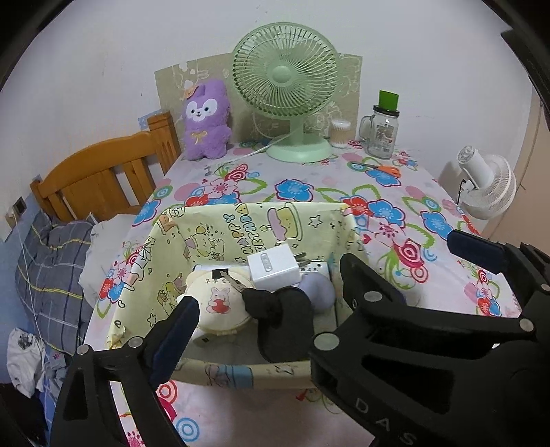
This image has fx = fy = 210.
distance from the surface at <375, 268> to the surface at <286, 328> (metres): 0.158
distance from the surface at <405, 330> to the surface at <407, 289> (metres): 0.221
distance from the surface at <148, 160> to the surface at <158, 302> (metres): 0.627
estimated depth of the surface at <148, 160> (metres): 0.591
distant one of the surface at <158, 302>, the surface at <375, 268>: surface at <375, 268>
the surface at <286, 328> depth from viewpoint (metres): 0.170
